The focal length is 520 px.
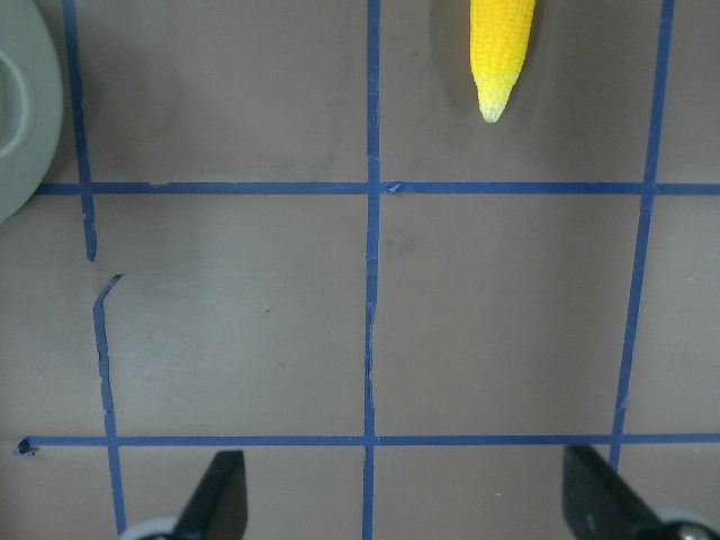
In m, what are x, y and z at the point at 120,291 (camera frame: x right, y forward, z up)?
(-0.212, 0.461, -0.018)

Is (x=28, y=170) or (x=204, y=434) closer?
(x=28, y=170)

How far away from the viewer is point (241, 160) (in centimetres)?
43.7

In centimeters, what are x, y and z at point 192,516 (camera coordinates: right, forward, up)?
(-3.6, 11.2, -5.3)

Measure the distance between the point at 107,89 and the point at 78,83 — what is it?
2.3 centimetres

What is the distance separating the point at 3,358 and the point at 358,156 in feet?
1.212

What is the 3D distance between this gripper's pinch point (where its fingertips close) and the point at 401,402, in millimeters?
334

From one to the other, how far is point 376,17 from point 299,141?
4.50 inches

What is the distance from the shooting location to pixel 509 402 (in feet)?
1.604

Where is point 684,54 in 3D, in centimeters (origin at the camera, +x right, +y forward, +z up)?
(26.3, 42.2, 17.7)

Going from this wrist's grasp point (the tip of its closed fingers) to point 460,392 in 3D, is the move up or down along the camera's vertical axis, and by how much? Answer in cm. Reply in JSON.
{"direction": "down", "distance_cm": 5.4}

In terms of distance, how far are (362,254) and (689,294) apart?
0.296 m

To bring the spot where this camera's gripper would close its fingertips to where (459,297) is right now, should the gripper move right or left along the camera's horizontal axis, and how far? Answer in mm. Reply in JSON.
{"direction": "right", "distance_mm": 75}

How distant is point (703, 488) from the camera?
51.3 cm

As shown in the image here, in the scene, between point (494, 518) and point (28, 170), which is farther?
point (494, 518)

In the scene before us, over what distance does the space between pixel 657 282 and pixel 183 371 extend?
43.5 cm

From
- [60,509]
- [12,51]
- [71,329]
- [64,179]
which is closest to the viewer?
[12,51]

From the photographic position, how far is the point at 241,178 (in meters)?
0.440

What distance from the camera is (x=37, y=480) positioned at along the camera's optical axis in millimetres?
501

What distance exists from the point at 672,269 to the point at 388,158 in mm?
271

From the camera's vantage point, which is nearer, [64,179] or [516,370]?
[64,179]

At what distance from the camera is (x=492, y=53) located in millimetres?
382

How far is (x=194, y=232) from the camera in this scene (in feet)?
1.476

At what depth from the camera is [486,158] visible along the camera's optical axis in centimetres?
43.9

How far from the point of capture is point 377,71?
42.3cm

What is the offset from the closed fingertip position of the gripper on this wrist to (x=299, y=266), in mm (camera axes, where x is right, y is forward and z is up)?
(-66, 297, 63)

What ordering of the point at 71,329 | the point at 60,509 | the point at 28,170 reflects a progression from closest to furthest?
the point at 28,170
the point at 71,329
the point at 60,509
